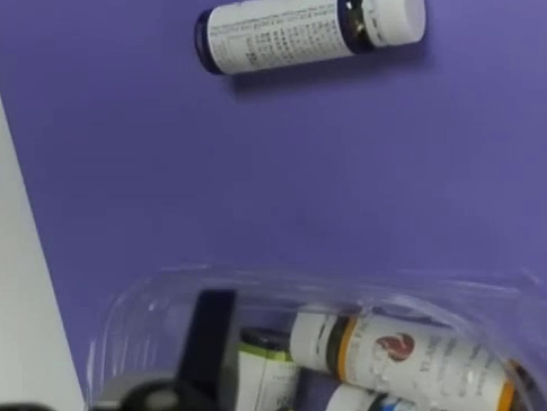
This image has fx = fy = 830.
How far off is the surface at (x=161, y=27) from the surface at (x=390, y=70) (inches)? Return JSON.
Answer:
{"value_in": 4}
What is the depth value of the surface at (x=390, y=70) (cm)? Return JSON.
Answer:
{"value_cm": 28}
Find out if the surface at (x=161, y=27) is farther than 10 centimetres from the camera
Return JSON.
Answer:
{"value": true}
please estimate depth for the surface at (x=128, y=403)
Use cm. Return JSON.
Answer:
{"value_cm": 11}
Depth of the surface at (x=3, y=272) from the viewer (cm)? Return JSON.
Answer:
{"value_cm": 38}
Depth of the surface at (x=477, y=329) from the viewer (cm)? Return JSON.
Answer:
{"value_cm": 26}
